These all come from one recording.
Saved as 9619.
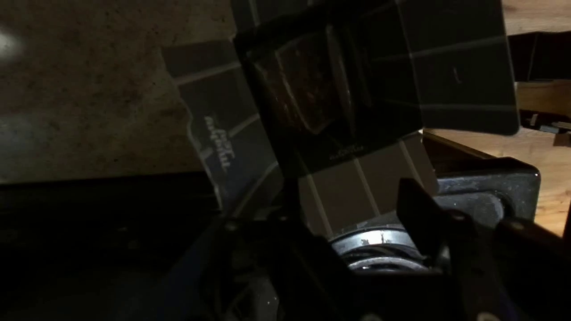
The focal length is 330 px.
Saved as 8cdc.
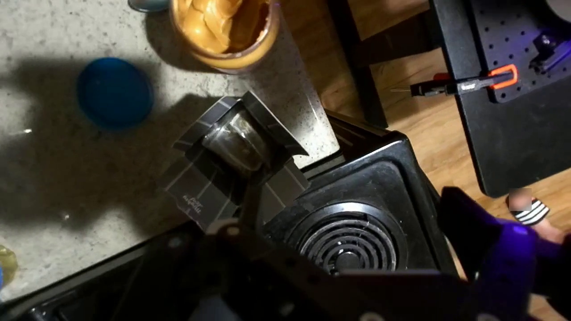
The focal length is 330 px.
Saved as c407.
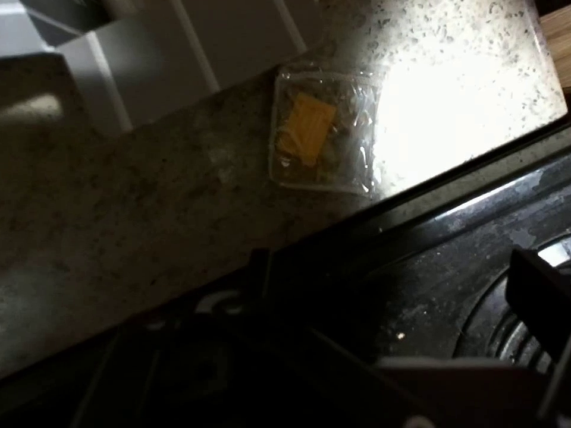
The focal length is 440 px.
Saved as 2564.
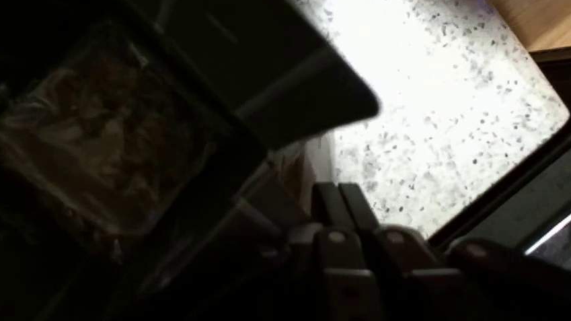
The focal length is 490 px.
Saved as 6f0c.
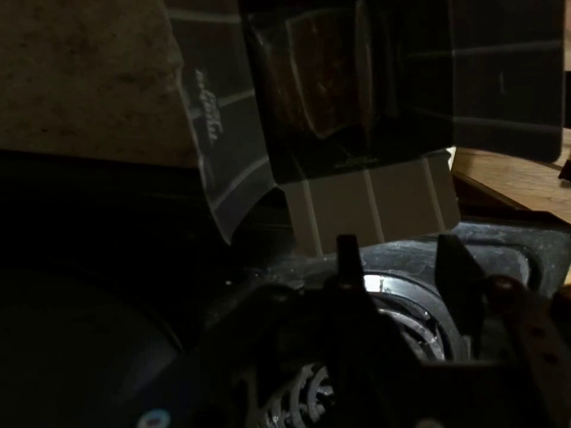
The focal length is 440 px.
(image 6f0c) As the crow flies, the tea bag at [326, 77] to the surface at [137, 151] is 5.7 in.
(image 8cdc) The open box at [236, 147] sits 16.4 in from the camera.
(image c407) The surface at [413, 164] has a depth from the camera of 10.9 in.
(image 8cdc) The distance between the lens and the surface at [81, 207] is 18.9 in.
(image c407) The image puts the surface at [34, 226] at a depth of 10.9 in.
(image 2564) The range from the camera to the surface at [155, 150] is 9.6 in.
